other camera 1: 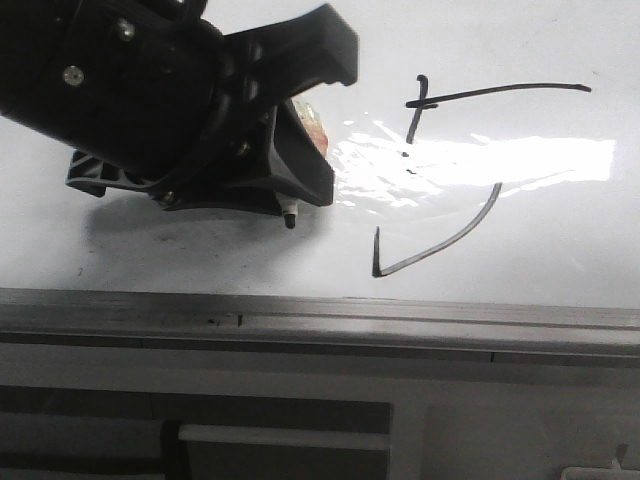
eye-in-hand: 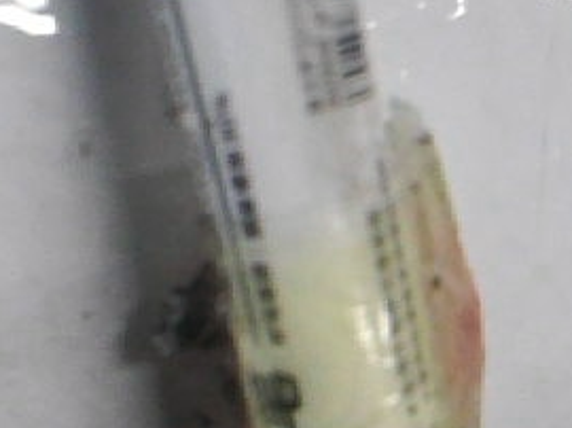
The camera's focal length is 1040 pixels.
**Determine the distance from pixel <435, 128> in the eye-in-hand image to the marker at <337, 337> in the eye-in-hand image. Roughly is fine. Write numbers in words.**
four centimetres

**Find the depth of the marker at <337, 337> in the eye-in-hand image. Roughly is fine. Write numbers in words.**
eight centimetres

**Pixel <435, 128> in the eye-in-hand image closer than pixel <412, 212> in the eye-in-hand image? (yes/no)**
no

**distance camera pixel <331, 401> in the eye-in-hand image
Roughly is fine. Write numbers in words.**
eight centimetres

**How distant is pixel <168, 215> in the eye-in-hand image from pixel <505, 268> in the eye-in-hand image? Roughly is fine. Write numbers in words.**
four centimetres

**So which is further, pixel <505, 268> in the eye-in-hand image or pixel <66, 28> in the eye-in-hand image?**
pixel <505, 268> in the eye-in-hand image

